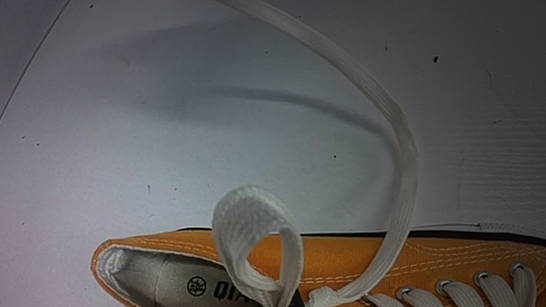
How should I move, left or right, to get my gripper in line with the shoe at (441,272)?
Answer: Right
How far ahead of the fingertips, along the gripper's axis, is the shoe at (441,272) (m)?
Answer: 0.021 meters
